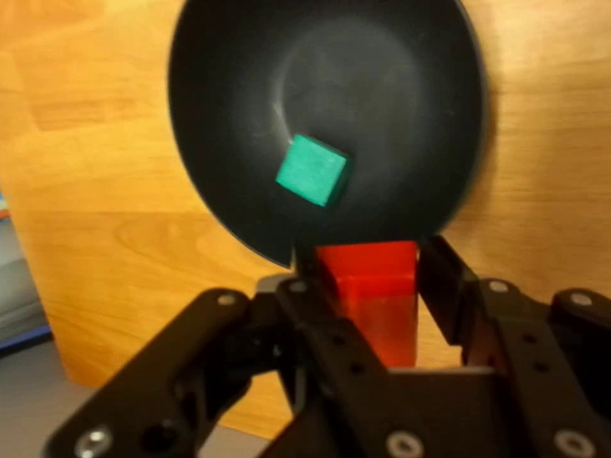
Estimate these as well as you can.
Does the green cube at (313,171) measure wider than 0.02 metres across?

yep

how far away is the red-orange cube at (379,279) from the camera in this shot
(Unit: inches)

about 5.7 inches

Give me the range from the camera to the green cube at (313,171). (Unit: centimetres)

about 28.4 centimetres

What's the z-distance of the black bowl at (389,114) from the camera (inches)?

about 10.7 inches

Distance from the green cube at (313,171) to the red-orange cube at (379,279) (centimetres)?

about 14.9 centimetres

